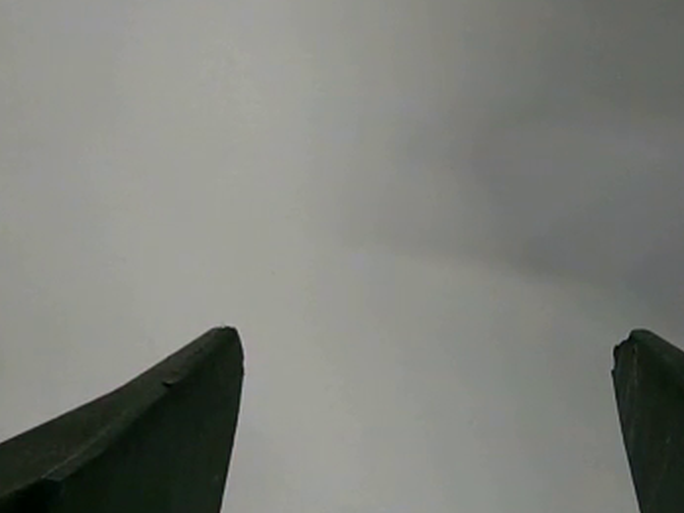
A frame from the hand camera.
**Question:** Depth order question: does the spot at pixel (289,266) come after the spot at pixel (240,472) going away from the camera?
A: No B: Yes
**Answer:** A

**Question:** Depth order question: does the spot at pixel (667,69) come after the spot at pixel (523,268) going away from the camera?
A: No B: Yes
**Answer:** A

**Question:** Depth order question: does the spot at pixel (2,370) come after the spot at pixel (8,81) going away from the camera?
A: Yes B: No
**Answer:** A

**Question:** Estimate depth: the spot at pixel (643,482).
A: 60.3 centimeters B: 12.6 centimeters C: 27.6 centimeters
**Answer:** B

